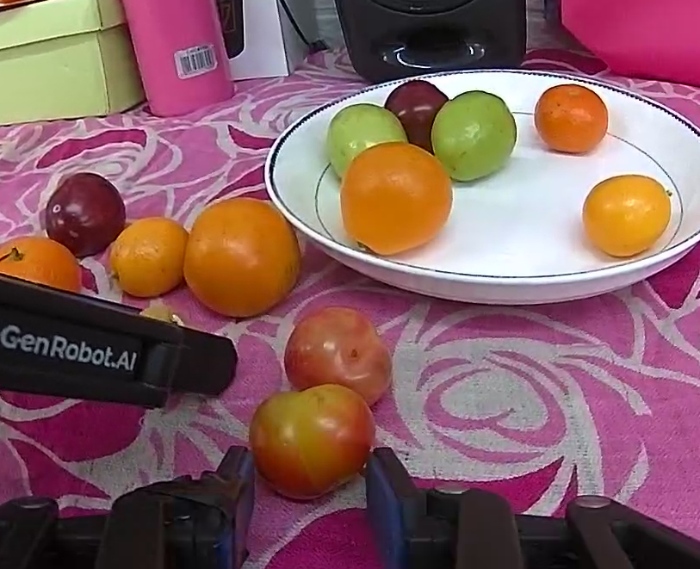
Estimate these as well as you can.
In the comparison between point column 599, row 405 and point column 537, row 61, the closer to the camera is point column 599, row 405.
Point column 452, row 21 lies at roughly 0.379 meters from the camera.
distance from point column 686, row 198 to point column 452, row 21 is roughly 0.199 meters
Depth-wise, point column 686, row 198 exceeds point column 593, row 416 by 0.072 meters.
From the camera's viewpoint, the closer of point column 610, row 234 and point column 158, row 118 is point column 610, row 234.
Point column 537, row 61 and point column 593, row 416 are 0.316 meters apart.
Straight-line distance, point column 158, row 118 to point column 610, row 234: 0.309 meters.
